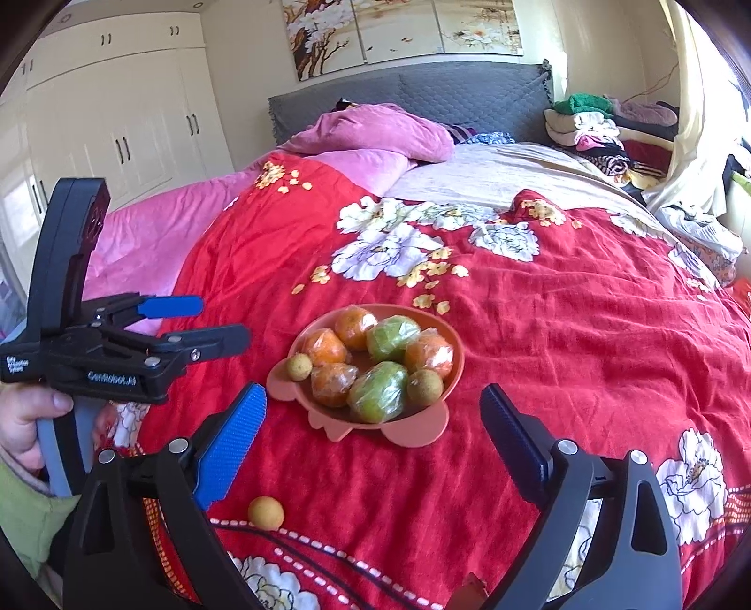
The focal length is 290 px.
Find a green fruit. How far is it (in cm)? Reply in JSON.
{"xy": [389, 337], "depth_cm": 23.7}
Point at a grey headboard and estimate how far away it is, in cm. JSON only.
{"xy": [486, 96], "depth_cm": 140.7}
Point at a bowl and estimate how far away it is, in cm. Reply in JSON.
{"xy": [416, 429], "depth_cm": 18.2}
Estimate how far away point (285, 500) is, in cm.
16.4
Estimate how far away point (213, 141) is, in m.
2.131
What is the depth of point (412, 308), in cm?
28.0
